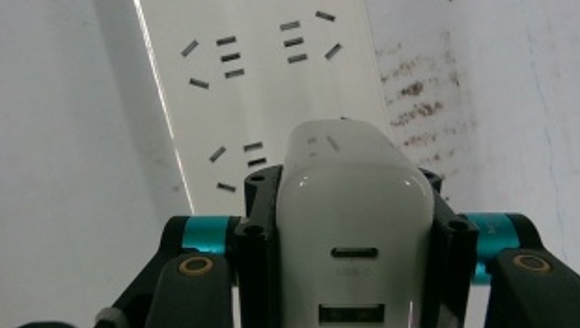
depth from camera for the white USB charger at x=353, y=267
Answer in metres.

0.079 m

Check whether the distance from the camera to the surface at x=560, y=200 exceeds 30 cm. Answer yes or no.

No

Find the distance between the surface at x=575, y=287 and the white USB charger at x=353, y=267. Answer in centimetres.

3.7 cm

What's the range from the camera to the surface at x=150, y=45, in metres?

0.157 m

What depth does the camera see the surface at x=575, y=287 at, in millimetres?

63 mm

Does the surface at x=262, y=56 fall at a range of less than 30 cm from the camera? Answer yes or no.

Yes

